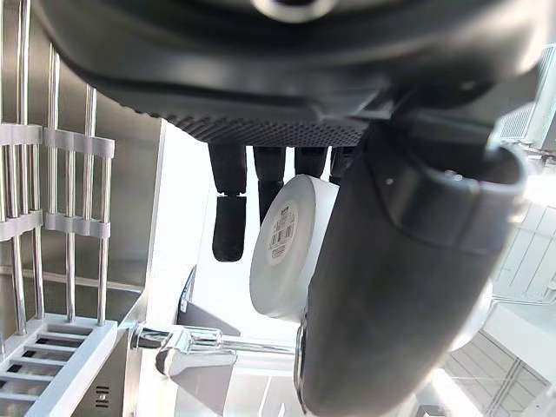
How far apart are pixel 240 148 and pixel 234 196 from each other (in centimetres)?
3.1

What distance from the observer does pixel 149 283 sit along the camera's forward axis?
1.375 feet

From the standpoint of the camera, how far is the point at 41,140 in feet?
0.765

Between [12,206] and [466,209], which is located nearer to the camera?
[466,209]

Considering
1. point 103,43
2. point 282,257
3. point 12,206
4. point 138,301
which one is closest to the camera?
point 103,43

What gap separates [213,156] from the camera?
12.9cm

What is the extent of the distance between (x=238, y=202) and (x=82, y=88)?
293mm

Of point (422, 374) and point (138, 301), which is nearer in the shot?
point (422, 374)

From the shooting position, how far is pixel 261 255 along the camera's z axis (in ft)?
0.408

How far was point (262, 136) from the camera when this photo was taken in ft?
0.290

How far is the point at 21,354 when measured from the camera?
0.248m

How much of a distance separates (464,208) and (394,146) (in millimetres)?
16

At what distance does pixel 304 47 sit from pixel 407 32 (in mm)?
15

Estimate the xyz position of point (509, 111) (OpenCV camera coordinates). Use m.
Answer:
(0.039, -0.020, 0.046)

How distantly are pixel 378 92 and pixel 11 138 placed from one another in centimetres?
28.9

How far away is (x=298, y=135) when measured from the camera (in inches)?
3.34

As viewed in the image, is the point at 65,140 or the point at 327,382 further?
the point at 65,140

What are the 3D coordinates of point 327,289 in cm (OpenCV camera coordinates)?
(0.9, 1.7, 6.3)

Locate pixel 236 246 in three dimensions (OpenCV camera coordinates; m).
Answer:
(-0.030, 0.014, 0.143)

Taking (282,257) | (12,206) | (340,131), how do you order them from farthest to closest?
(12,206), (282,257), (340,131)

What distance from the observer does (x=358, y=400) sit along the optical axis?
0.069 meters

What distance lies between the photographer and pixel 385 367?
0.061 meters

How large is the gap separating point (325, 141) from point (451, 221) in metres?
0.054
